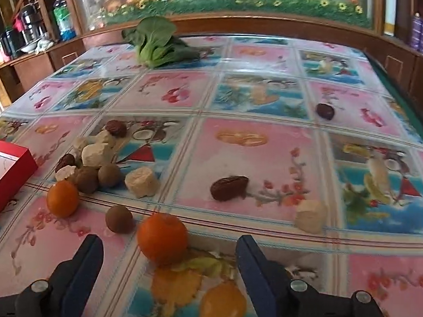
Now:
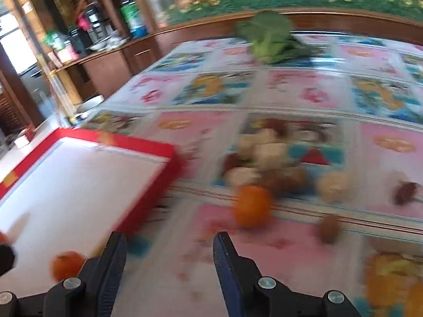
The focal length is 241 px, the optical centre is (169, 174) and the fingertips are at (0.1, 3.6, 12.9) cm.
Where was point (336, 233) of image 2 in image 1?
[129, 224]
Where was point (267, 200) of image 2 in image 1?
[69, 194]
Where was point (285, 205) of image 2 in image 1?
[97, 197]
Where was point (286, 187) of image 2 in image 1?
[100, 182]
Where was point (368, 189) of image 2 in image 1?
[184, 183]
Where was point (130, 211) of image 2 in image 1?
out of view
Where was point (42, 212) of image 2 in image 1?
out of view
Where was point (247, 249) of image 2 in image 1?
[57, 234]
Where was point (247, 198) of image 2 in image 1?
[51, 192]
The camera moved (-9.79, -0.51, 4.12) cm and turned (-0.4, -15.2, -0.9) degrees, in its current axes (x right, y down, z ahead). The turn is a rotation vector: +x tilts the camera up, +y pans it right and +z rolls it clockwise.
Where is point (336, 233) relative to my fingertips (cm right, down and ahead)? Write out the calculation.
Match in image 1: (129, 224)
Lens distortion: too large to triangulate
Depth by eye ≈ 13.5 cm
Right of the camera ≈ 11.7 cm
Down from the camera ≈ 4.1 cm
From the fingertips = (right, down, depth) − fingertips = (11.7, 4.1, 13.5) − (0.1, 3.6, 12.9) = (11.6, 0.5, 0.6) cm
If I closed now, would that point be between the fingertips? no
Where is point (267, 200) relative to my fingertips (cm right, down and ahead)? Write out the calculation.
Match in image 1: (69, 194)
Lens distortion: too large to triangulate
Depth by eye ≈ 15.5 cm
Right of the camera ≈ 6.7 cm
Down from the camera ≈ 1.8 cm
From the fingertips = (right, down, depth) − fingertips = (6.7, 1.8, 15.5) − (0.1, 3.6, 12.9) = (6.6, -1.8, 2.6) cm
If I closed now, would that point be between the fingertips? no
